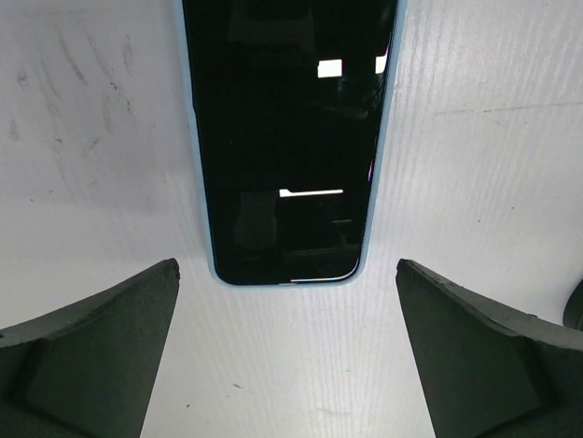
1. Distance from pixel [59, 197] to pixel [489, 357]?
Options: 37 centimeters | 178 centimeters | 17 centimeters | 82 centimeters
17 centimeters
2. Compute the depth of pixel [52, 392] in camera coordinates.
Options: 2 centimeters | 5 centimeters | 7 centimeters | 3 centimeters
7 centimeters
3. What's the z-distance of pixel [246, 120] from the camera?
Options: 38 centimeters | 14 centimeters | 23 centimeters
14 centimeters
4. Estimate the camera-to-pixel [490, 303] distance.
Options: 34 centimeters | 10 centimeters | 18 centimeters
10 centimeters
